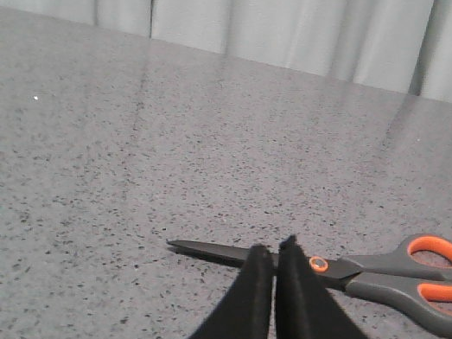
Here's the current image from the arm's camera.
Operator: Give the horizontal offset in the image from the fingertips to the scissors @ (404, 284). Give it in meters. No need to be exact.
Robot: Right: 0.07m.
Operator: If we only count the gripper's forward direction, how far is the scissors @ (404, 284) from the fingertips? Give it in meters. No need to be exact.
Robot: Approx. 0.10m.
